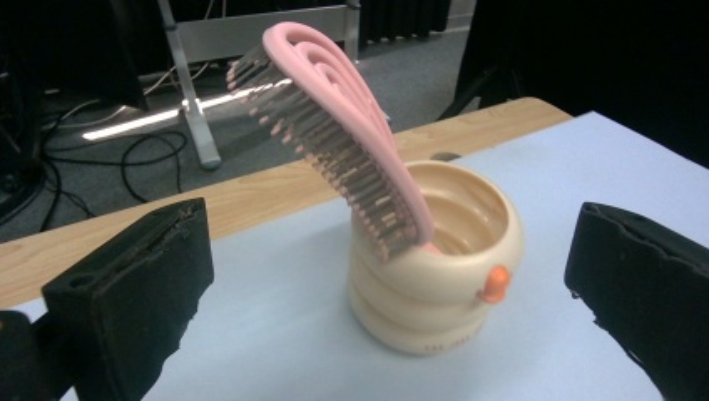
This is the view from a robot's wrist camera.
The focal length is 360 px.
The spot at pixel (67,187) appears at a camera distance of 125.3 cm.
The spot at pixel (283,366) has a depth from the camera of 23.7 cm.
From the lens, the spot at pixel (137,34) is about 155.5 cm away.
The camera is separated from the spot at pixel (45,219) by 114.8 cm.
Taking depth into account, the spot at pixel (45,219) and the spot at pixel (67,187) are 14.9 cm apart.
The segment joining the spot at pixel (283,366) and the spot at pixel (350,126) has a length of 18.6 cm.
